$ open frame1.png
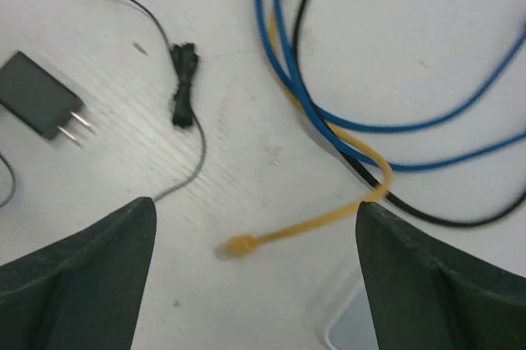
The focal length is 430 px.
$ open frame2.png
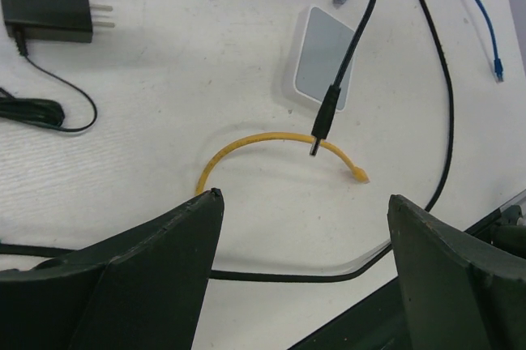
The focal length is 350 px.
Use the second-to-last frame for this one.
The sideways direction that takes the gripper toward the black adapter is left.
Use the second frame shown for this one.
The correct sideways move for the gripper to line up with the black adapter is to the left.
